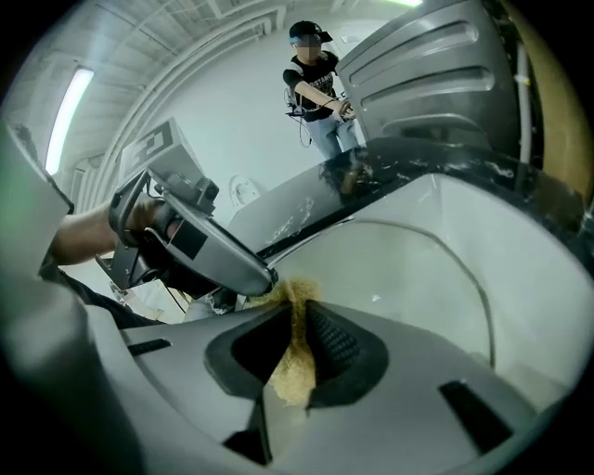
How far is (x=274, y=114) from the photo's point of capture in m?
1.50

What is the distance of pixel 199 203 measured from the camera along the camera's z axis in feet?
0.40

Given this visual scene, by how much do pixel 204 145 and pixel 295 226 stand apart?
2410 mm

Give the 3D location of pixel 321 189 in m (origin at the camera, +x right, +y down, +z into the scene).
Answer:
(0.040, -0.080, 0.233)

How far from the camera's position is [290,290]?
0.12 m

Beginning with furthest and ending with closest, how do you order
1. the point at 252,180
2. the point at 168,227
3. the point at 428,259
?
the point at 252,180 > the point at 428,259 > the point at 168,227

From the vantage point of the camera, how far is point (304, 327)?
0.352 feet

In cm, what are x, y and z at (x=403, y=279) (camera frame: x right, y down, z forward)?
(14.0, 5.8, 15.9)

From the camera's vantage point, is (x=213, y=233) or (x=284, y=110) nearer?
(x=213, y=233)

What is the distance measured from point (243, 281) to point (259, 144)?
2126mm

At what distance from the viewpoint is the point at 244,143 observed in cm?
168.0

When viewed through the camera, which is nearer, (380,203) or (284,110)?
(380,203)

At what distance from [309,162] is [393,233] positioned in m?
1.97

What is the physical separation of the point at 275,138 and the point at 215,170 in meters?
1.01

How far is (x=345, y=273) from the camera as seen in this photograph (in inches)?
6.93

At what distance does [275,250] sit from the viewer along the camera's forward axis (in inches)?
7.00

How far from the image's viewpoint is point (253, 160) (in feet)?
5.93

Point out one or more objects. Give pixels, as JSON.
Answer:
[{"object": "tan sponge", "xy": [294, 357]}, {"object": "person", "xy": [320, 79]}]
